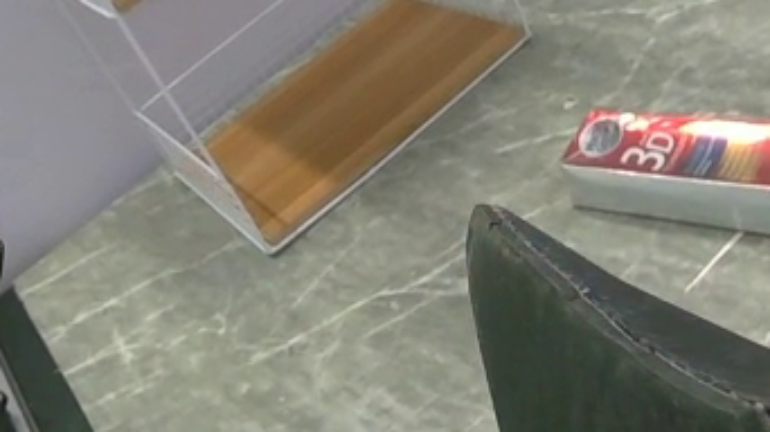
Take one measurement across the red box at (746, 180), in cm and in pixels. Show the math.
True size ≈ 6.8 cm
Endpoints: (739, 229), (755, 120)
Size in the image = √((755 - 739)² + (229 - 120)²) = 110 px
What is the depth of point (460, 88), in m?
0.76
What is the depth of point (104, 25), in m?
0.86
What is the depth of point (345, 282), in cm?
65.0
